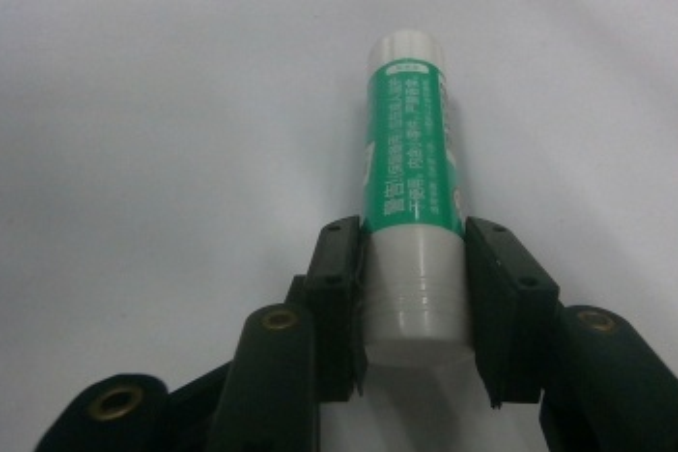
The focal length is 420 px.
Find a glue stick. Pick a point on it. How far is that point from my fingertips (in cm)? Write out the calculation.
Where the fingertips would meet: at (403, 255), depth ≈ 11.2 cm
Glue stick: at (414, 306), depth ≈ 7.4 cm
Ahead = object depth - fingertip depth = 7.4 - 11.2 = -3.8 cm
Right of the fingertips ≈ -0.1 cm
Down from the fingertips ≈ 0.7 cm
Straight-line distance = √(ahead² + right² + down²) = √((-3.8)² + (-0.1)² + 0.7²) = 3.9 cm
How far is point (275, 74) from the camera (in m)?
0.158
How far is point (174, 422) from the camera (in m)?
0.060
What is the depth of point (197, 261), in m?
0.121
